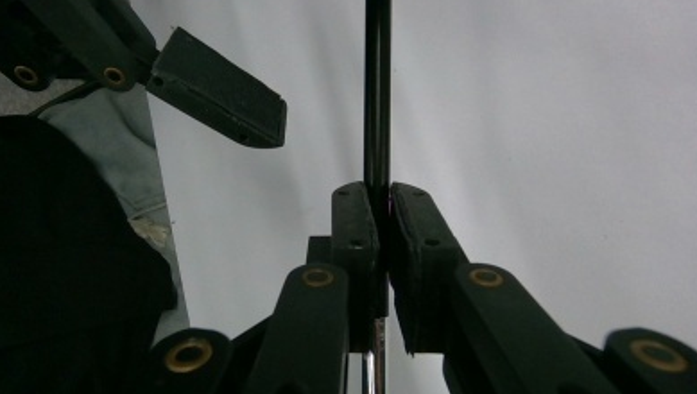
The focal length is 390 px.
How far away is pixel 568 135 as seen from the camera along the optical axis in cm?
17.8

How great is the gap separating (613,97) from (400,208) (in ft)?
0.486

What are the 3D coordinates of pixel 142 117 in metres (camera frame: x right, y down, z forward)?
(-0.169, -0.065, 0.314)

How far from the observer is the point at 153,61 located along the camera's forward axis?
100 millimetres

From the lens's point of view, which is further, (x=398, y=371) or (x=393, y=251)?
(x=398, y=371)

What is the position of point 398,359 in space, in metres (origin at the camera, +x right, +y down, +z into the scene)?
(0.022, 0.073, 0.175)

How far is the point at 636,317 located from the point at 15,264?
0.320 meters

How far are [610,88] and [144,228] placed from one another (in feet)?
1.034

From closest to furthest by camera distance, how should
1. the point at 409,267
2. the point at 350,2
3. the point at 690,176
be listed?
1. the point at 409,267
2. the point at 690,176
3. the point at 350,2

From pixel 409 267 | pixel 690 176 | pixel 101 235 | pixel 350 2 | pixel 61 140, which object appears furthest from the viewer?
pixel 61 140

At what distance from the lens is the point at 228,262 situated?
0.192 m

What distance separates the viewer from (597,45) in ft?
0.595

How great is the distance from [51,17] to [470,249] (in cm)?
16.5

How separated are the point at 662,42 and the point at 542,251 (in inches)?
4.38

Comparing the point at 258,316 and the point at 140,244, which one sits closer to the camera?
the point at 258,316

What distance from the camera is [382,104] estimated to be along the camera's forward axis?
87 millimetres

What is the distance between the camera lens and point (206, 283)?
7.57 inches

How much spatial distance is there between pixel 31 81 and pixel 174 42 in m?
0.038

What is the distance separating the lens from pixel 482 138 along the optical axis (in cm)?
18.3

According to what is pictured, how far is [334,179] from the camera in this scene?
0.626 feet

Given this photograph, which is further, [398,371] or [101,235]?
[101,235]

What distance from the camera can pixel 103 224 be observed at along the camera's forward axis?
283 mm

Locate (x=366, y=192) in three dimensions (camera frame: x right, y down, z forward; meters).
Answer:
(0.004, -0.001, 0.090)
